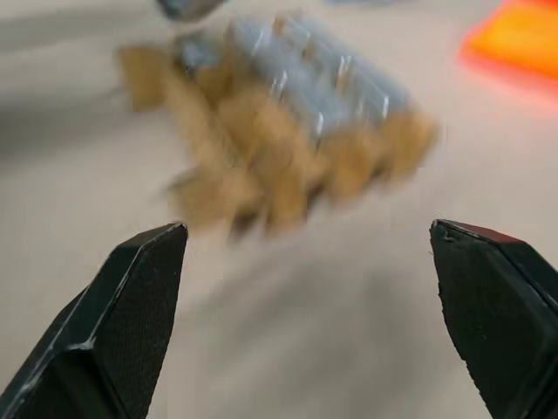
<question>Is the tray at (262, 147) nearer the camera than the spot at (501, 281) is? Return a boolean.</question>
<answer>false</answer>
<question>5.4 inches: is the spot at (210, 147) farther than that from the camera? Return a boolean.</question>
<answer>true</answer>
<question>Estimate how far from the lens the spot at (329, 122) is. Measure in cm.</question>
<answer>approximately 22.9 centimeters</answer>
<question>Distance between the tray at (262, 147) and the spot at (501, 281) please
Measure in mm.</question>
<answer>approximately 177 millimeters</answer>
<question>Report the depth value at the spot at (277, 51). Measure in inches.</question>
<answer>approximately 11.4 inches</answer>
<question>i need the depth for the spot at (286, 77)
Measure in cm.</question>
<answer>approximately 26.3 centimeters</answer>
